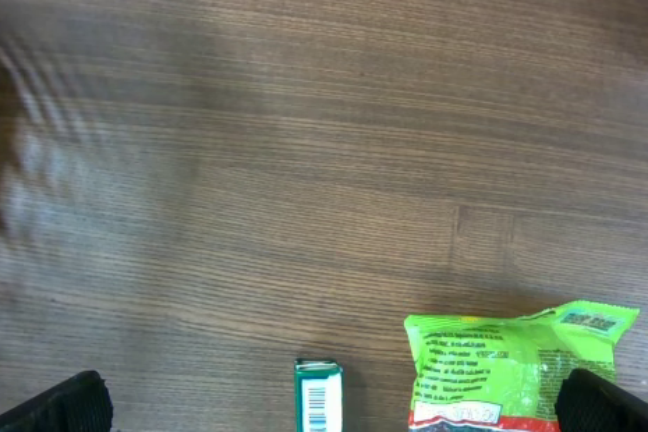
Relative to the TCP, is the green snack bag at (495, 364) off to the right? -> yes
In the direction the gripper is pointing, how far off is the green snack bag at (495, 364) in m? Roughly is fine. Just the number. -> 0.12
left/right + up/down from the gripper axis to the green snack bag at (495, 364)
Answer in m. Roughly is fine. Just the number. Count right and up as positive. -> 0.09, -0.10
